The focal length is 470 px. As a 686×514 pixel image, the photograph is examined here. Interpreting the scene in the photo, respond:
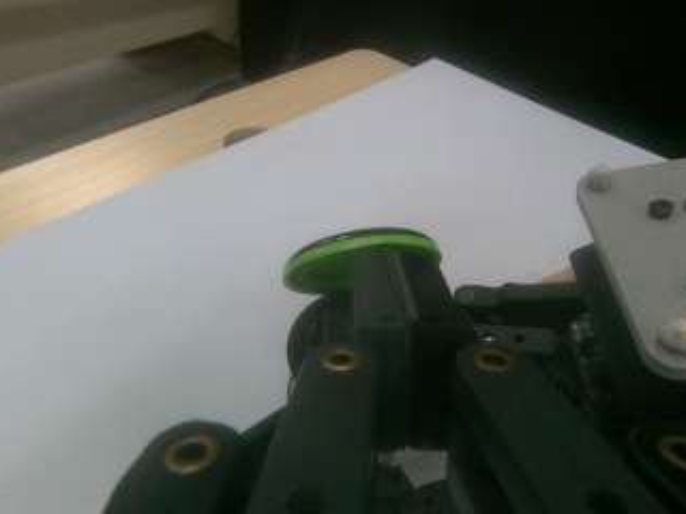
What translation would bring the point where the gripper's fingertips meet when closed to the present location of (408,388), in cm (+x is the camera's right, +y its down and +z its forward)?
(0.1, 1.5, -3.5)

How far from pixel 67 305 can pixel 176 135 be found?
0.676 feet

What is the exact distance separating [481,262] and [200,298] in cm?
17.6

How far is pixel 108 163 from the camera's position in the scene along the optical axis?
37.5 centimetres

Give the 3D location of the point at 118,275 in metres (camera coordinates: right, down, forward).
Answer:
(-0.130, 0.011, 0.269)

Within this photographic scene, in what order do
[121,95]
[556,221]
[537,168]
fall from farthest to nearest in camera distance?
1. [121,95]
2. [537,168]
3. [556,221]

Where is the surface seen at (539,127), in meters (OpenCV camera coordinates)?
(0.183, -0.121, 0.433)

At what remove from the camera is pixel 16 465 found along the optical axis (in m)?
0.194

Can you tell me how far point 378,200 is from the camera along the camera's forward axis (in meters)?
0.338

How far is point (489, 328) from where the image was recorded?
156 mm

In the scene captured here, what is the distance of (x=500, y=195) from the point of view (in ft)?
1.159

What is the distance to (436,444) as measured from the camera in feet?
0.263

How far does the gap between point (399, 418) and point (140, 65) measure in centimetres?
201.1

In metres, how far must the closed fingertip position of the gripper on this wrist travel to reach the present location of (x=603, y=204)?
0.052

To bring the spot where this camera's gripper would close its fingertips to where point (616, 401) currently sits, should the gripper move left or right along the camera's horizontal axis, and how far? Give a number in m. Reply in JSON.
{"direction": "right", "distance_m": 0.048}

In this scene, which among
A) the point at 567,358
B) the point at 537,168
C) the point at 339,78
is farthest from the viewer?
the point at 339,78

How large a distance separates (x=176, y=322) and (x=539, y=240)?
0.241 m

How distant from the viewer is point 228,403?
0.726 ft

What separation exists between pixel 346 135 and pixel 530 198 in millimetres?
157

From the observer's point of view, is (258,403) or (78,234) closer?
(258,403)

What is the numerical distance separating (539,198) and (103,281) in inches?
12.08

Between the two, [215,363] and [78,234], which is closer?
[215,363]

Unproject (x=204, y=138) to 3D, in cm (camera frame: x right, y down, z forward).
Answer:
(-12.2, -10.5, 41.1)

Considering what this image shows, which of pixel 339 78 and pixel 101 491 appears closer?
pixel 101 491

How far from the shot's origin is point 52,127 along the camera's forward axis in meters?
1.453

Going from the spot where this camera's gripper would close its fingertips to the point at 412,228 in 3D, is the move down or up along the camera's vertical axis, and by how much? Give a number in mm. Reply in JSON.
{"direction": "up", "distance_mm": 27}

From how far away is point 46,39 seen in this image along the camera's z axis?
1251 millimetres
